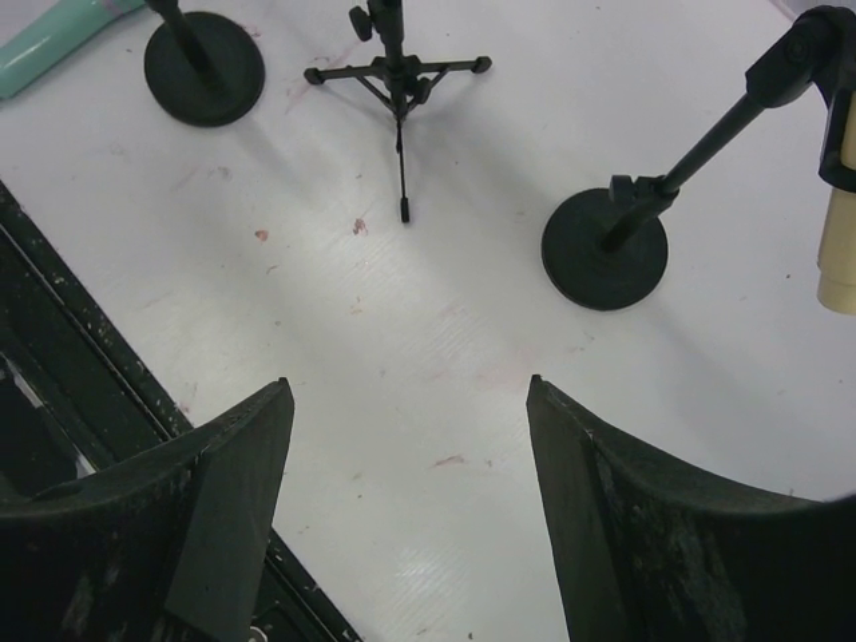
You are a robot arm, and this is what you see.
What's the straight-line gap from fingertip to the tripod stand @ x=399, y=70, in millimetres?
About 354 millimetres from the tripod stand @ x=399, y=70.
